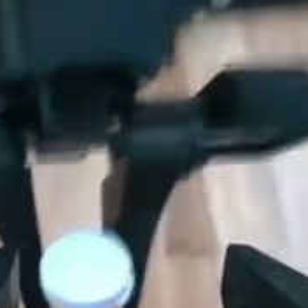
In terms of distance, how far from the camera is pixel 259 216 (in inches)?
17.05

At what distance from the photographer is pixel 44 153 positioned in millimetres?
208

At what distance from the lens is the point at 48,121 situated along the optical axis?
0.187 metres

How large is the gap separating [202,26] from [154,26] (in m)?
0.454

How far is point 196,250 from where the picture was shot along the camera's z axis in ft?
1.361

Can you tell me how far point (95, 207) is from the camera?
44.4cm

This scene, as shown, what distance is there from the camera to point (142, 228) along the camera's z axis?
20.2cm

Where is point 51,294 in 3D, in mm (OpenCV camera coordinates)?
(-29, 40, 156)

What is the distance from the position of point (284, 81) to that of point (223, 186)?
0.252 meters

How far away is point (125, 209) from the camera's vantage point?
0.199 meters

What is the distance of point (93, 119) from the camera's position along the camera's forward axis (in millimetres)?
193

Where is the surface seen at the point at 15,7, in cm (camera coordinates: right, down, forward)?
(-3.7, -3.8, 14.7)

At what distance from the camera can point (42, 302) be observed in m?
0.192

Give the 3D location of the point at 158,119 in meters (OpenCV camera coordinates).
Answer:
(0.001, -0.012, 0.205)
